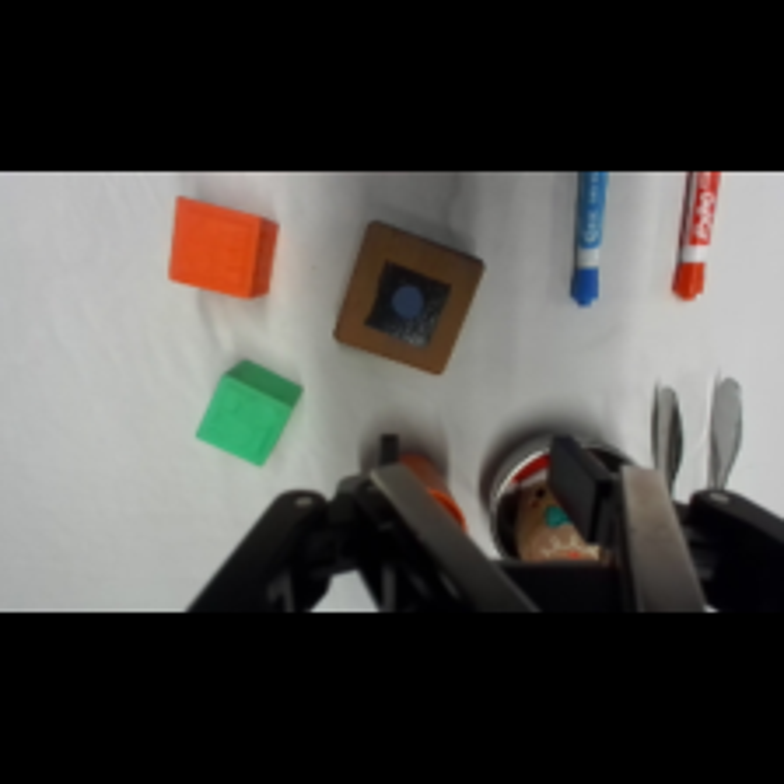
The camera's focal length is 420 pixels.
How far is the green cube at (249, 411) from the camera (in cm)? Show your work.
Physical size ≈ 5.7 cm
Endpoints: (213, 393), (282, 428)
Size in the image = √((282 - 213)² + (428 - 393)²) = 77 px
Distance from the camera = focal length × physical size / size in the image = 420 × 5.7 / 77 = 31.1 cm
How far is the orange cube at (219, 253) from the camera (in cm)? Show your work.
Physical size ≈ 5.4 cm
Endpoints: (212, 288), (230, 210)
Size in the image = √((230 - 212)² + (288 - 210)²) = 80 px
Distance from the camera = focal length × physical size / size in the image = 420 × 5.4 / 80 = 28.4 cm
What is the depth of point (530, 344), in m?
0.364
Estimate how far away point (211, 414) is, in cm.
32.0
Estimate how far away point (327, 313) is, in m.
0.353
